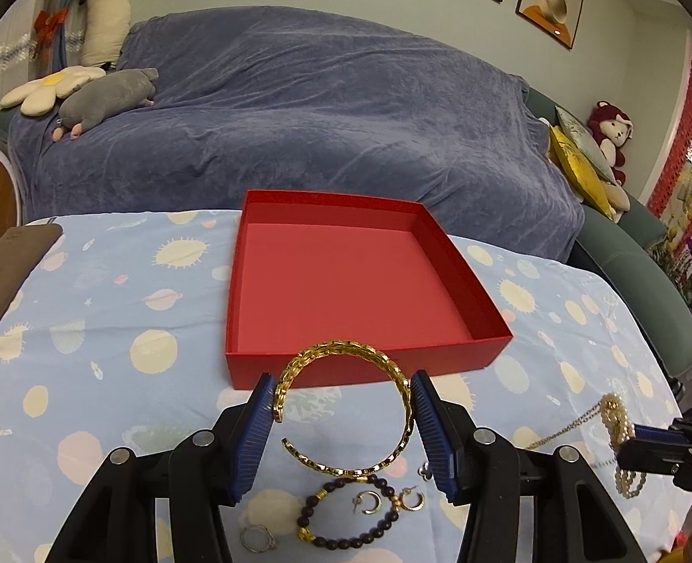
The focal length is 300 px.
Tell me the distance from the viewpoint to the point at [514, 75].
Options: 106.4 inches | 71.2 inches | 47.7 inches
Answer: 47.7 inches
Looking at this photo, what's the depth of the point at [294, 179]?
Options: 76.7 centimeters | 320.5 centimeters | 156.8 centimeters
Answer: 76.7 centimeters
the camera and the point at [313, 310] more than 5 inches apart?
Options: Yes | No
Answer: Yes
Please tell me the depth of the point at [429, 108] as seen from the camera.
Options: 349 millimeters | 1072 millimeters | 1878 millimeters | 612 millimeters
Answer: 1072 millimeters
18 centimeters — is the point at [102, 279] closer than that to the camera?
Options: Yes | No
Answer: No
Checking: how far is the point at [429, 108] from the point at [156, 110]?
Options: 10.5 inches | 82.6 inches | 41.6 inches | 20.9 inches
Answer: 41.6 inches
